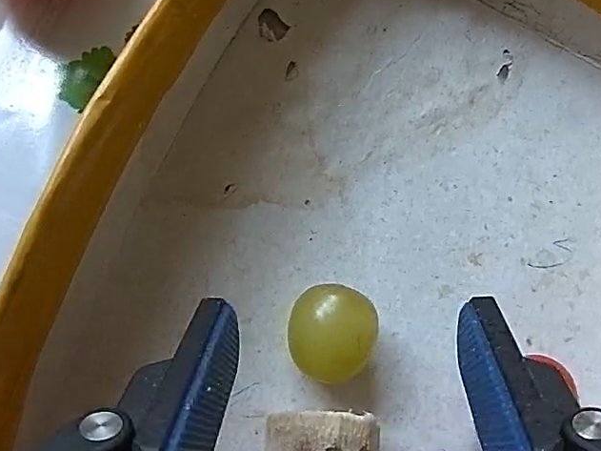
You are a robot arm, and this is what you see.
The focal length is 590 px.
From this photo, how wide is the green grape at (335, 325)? approx. 0.023 meters
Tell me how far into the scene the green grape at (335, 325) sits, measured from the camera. approx. 0.150 meters
